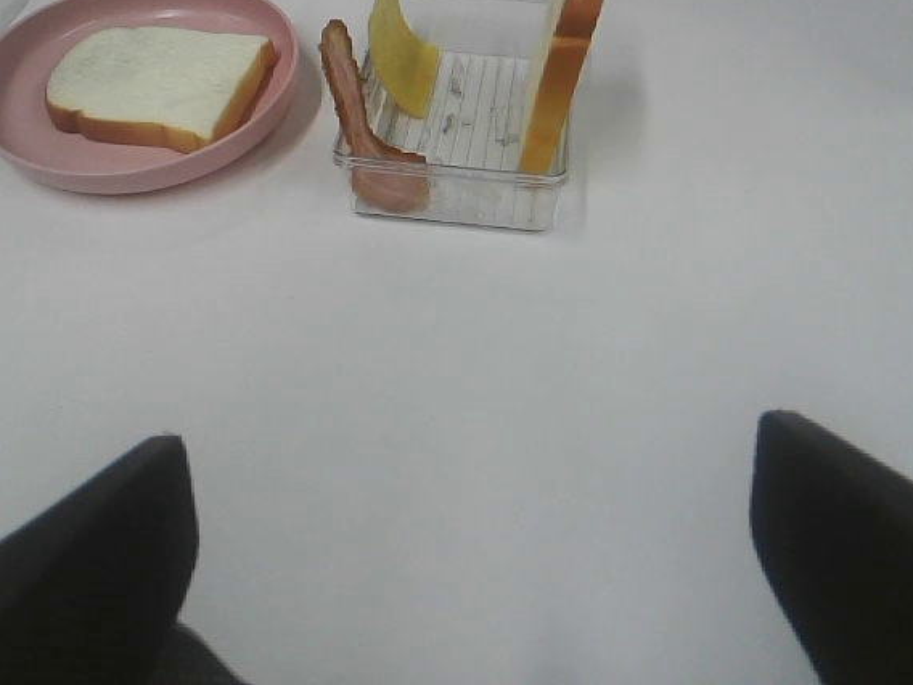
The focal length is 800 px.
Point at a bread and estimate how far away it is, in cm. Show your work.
Position in the image: (148, 86)
Opposite edges: (51, 78), (254, 96)
Size in pixels = √((254 − 51)² + (96 − 78)²) = 204 px
True size ≈ 12.8 cm
Distance = focal length × true size / size in pixels = 800 × 12.8 / 204 = 50.2 cm
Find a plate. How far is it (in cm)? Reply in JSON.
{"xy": [8, 82], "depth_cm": 53.4}
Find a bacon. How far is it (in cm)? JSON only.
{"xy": [399, 193], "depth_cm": 46.5}
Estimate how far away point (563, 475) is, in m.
0.380
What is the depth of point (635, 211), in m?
0.490
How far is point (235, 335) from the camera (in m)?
0.428
